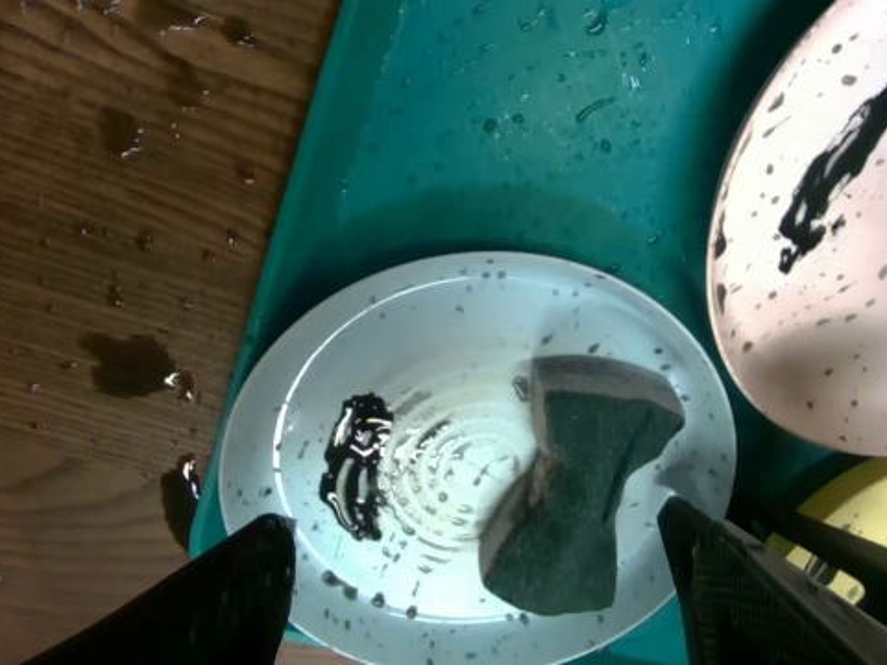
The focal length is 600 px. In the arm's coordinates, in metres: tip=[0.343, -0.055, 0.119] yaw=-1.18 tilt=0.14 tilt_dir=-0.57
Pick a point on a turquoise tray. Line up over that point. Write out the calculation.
Turquoise tray: pixel (523, 122)
Going straight down, the gripper lands at: (451, 304)
Offset right in the image ≈ 0.024 m
Offset up in the image ≈ 0.059 m
Image right, in the arm's axes = (cos(yaw), sin(yaw)) = (cos(-1.18), sin(-1.18)) = (0.381, -0.925)
Image up, in the arm's axes = (-sin(yaw), cos(yaw)) = (0.925, 0.381)
Move = offset right * image right + offset up * image up = 0.024 * (0.381, -0.925) + 0.059 * (0.925, 0.381) = (0.064, 0.000) m
Target = tip + move = (0.343, -0.055) + (0.064, 0.000) = (0.407, -0.055) m
Length of the move = sqrt(0.064^2 + 0.000^2) = 0.064 m
Lined up to begin with (within 0.02 m)? 0.064 >= 0.02, so no
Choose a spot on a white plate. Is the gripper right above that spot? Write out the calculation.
White plate: pixel (429, 335)
Going straight down, the gripper lands at: (451, 304)
Offset right in the image ≈ -0.008 m
Offset up in the image ≈ -0.012 m
Image right, in the arm's axes = (cos(yaw), sin(yaw)) = (cos(-1.18), sin(-1.18)) = (0.381, -0.925)
Image up, in the arm's axes = (-sin(yaw), cos(yaw)) = (0.925, 0.381)
Move = offset right * image right + offset up * image up = -0.008 * (0.381, -0.925) + (-0.012) * (0.925, 0.381) = (-0.014, 0.003) m
Target = tip + move = (0.343, -0.055) + (-0.014, 0.003) = (0.329, -0.052) m
Length of the move = sqrt((-0.014)^2 + 0.003^2) = 0.014 m
Lined up (within 0.02 m)? 0.014 < 0.02, so yes
